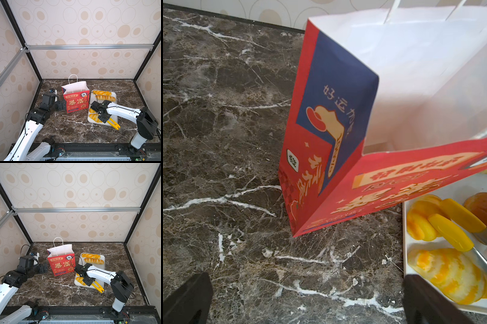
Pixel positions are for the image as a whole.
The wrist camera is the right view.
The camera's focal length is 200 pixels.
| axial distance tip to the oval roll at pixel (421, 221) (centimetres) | 22.2 |
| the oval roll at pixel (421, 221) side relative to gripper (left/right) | right |
